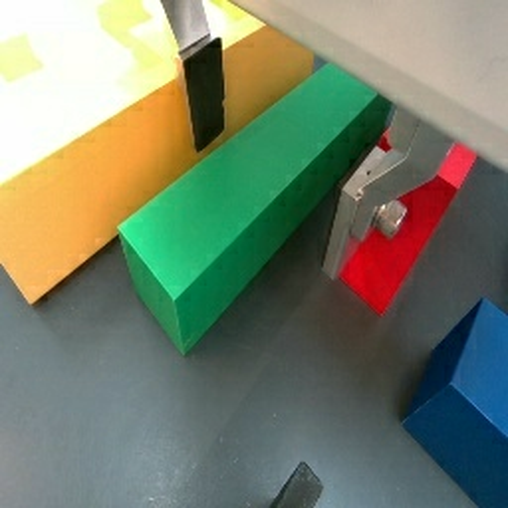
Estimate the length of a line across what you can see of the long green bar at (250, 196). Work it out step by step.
Actual span ≈ 5.5 cm
Opposite edges: (207, 158), (290, 232)
Apparent span = √((290 - 207)² + (232 - 158)²) = 111 px
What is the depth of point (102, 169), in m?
0.14
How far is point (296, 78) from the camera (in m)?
0.24
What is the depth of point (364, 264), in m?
0.15
